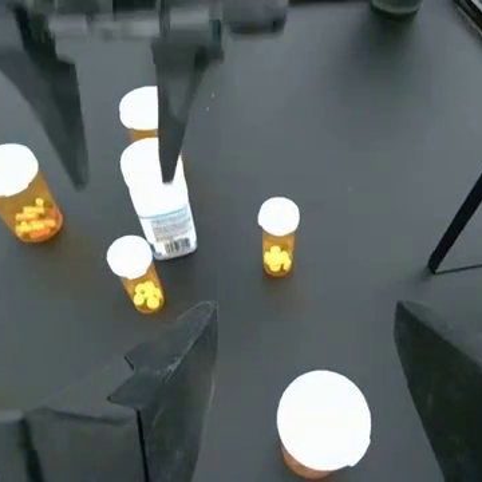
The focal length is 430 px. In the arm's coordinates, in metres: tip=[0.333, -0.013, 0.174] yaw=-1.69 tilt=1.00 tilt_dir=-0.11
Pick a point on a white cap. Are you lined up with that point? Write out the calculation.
White cap: at (323, 409)
Going straight down, the gripper lands at: (292, 431)
Offset right in the picture ~ 0.015 m
Offset up in the picture ~ 0.010 m
Picture right, in the arm's axes = (cos(yaw), sin(yaw)) = (cos(-1.69), sin(-1.69)) = (-0.119, -0.993)
Picture up, in the arm's axes = (-sin(yaw), cos(yaw)) = (0.993, -0.119)
Move = offset right * picture right + offset up * picture up = 0.015 * (-0.119, -0.993) + 0.010 * (0.993, -0.119) = (0.008, -0.016) m
New position = tip + move = (0.333, -0.013) + (0.008, -0.016) = (0.341, -0.029) m
Length of the move = sqrt(0.008**2 + (-0.016)**2) = 0.018 m
Lined up (within 0.02 m)? 0.018 < 0.02, so yes
